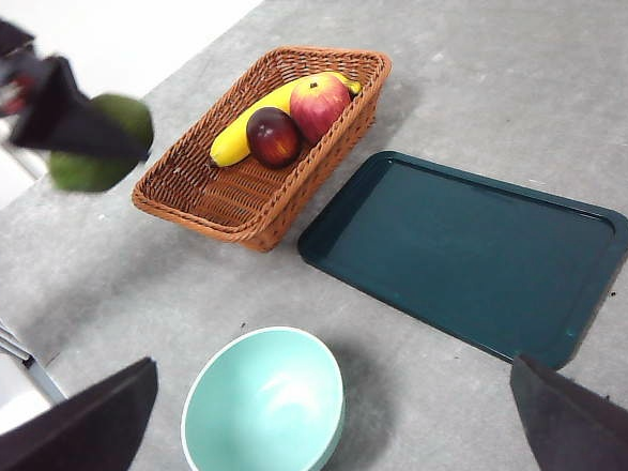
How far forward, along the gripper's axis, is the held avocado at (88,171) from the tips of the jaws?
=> 24.7 centimeters
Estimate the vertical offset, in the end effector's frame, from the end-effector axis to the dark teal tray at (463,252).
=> down: 8.0 centimeters
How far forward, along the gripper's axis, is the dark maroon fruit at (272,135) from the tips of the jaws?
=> 43.2 centimeters
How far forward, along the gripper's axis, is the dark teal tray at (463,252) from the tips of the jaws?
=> 29.6 centimeters
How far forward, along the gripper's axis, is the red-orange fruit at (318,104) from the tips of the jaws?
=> 43.9 centimeters
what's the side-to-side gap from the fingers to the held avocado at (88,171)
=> left: 17.9 centimeters
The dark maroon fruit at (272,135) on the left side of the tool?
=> yes
